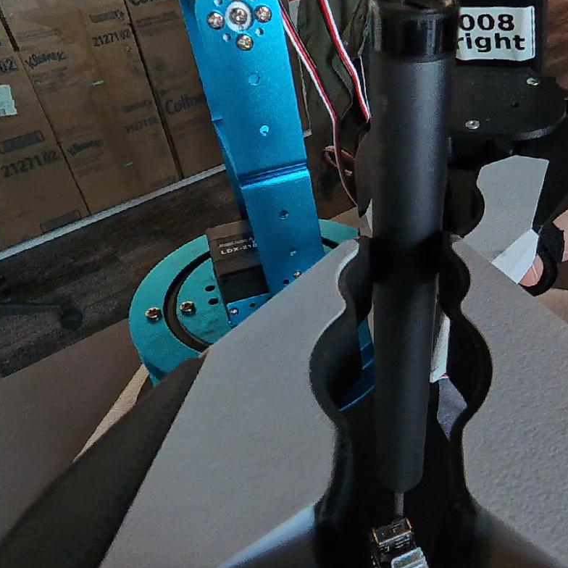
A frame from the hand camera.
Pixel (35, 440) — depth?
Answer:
34.1cm
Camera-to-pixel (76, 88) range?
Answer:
242.2cm
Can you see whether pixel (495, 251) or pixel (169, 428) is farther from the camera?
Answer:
pixel (495, 251)
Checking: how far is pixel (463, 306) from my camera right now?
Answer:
10.2cm
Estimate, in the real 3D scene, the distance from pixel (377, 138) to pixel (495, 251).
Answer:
8.8cm
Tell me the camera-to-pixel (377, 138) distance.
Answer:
11.7cm
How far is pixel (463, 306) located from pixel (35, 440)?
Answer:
29.4cm
